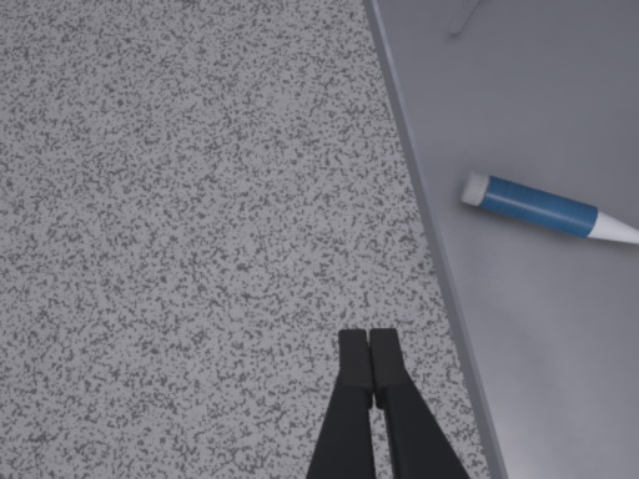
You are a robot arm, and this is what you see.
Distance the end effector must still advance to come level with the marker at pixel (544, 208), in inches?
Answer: 3.5 in forward.
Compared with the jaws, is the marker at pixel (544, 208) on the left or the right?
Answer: Right, that's it.
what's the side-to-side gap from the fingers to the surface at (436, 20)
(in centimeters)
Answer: 4.8 cm to the right to line up with the surface at (436, 20).
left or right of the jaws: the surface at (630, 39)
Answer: Right!
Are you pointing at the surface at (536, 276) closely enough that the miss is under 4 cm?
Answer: no
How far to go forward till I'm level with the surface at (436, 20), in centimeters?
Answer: Approx. 17.4 cm.
